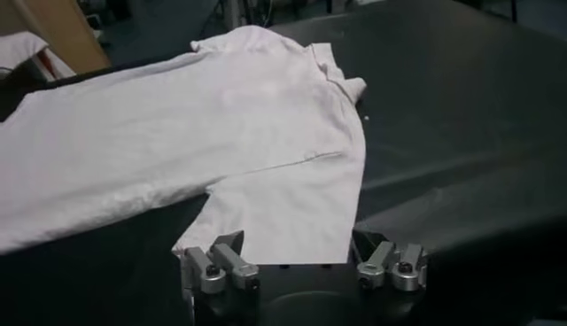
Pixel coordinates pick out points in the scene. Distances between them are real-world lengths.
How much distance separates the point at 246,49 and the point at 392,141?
35.5 centimetres

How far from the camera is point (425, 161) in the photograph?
0.965 ft

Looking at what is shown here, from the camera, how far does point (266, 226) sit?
26.5 cm

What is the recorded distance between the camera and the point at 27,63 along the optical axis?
3.463ft

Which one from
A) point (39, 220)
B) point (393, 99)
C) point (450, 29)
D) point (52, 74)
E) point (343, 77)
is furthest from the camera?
point (52, 74)

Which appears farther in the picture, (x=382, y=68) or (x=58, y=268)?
(x=382, y=68)

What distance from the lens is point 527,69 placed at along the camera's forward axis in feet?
1.243

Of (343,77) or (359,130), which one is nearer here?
(359,130)

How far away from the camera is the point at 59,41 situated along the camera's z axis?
2103mm

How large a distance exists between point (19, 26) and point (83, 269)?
2240 mm

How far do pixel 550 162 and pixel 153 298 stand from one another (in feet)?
1.225

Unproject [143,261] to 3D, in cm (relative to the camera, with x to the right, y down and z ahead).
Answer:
(-13.0, 8.6, 26.6)

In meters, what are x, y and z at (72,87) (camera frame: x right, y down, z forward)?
(-0.421, -0.159, 0.570)

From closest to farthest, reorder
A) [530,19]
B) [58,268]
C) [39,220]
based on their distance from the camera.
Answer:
[58,268] → [39,220] → [530,19]

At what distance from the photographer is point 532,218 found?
0.767 ft

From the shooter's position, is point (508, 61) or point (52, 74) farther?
point (52, 74)

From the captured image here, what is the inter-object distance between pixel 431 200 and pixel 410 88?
0.634 ft

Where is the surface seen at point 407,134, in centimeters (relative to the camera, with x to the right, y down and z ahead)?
(13.8, -3.8, 32.8)

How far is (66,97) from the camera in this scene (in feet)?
1.806

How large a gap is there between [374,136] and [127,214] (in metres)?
0.286

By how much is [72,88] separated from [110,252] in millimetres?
453

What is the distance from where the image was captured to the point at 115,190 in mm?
341

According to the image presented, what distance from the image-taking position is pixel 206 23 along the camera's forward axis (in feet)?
10.893
